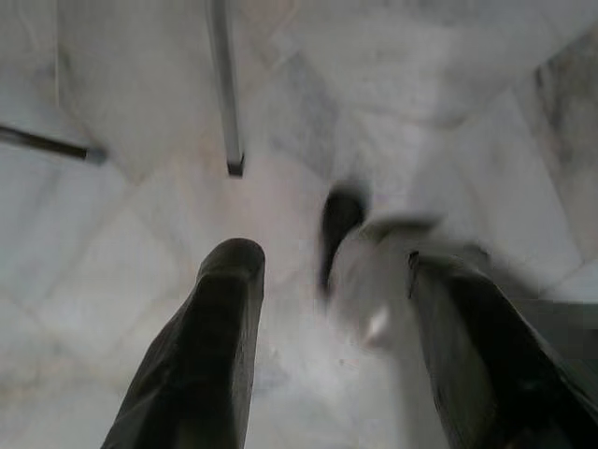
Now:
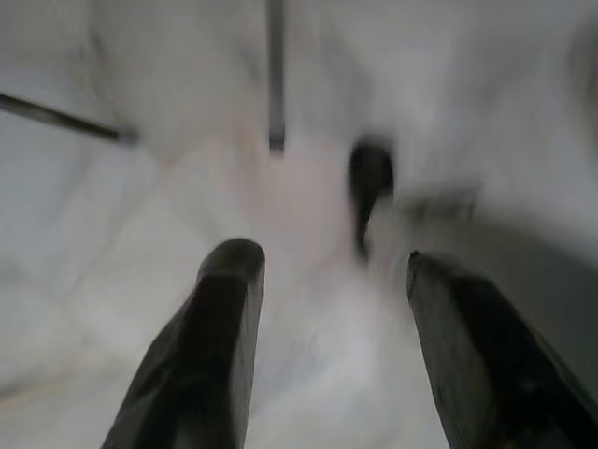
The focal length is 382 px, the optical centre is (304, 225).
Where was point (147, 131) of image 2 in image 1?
[115, 150]
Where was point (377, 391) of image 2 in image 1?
[335, 407]
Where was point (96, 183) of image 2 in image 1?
[65, 199]
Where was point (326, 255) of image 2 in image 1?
[288, 276]
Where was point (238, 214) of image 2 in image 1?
[204, 234]
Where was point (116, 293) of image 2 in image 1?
[83, 306]
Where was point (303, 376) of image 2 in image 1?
[264, 390]
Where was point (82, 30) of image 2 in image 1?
[51, 47]
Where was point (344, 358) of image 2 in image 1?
[304, 375]
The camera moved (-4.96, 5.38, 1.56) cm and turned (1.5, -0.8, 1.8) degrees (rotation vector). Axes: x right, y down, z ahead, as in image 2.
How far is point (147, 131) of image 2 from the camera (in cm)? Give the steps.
Match in image 1: (115, 150)
Lens distortion: small
Corrected for the turn = (115, 150) rotated by (-1.5, 0.8, -1.8) degrees = (120, 167)
Disparity in y = 167 − 131 = 36 px
Pixels from centre = 167 − 225 = -58 px
Depth = (focal length × move down − pixels from centre × move ahead) / disparity = (382 × 5.38 − (-58) × 1.56) / 36 = (2055.16 − (-90.48)) / 36 = 2145.64 / 36 = 59.6 cm
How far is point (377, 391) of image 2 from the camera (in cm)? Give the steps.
Match in image 1: (335, 407)
Lens distortion: small
Corrected for the turn = (335, 407) rotated by (-1.5, 0.8, -1.8) degrees = (347, 419)
Disparity in x = 347 − 377 = -30 px
Pixels from centre = 347 − 304 = 43 px
Depth = (focal length × move right − pixels from centre × move ahead) / disparity = (382 × (-4.96) − 43 × 1.56) / (-30) = (-1894.72 − 67.08) / (-30) = -1961.8 / (-30) = 65.4 cm
